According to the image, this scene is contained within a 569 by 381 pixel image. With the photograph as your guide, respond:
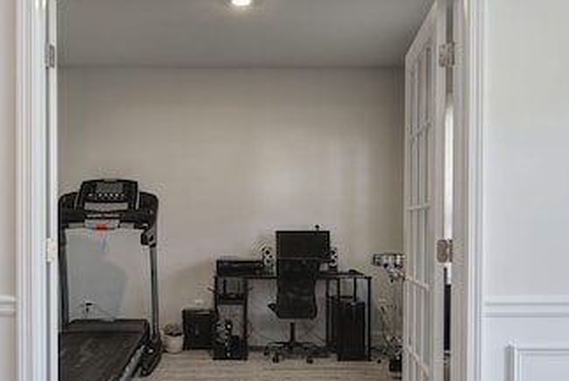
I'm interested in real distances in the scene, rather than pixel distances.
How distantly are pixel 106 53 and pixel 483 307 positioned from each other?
4114mm

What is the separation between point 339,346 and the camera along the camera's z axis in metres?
4.78

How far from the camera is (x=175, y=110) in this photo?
527 cm

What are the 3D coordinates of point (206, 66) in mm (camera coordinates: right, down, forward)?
(-818, -1255, 5279)

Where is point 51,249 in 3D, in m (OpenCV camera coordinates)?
(-0.90, 0.23, 1.87)

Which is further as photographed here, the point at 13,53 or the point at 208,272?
the point at 208,272

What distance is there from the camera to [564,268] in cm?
201

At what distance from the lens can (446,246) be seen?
2049 mm

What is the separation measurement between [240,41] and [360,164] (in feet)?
5.84

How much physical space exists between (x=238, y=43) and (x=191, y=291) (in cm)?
249

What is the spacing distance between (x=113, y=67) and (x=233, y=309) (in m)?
2.80

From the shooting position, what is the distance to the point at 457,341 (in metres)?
1.95

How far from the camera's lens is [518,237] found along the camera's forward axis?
6.56 ft

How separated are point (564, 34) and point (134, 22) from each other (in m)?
3.04

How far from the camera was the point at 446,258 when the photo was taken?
2046mm

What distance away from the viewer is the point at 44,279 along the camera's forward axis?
1.81 metres

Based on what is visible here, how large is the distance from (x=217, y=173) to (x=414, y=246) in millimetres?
3131

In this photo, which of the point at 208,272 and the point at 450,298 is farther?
the point at 208,272

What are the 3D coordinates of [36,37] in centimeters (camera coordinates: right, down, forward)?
(-93, -56, 185)

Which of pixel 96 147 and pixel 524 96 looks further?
pixel 96 147

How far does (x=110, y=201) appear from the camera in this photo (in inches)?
177
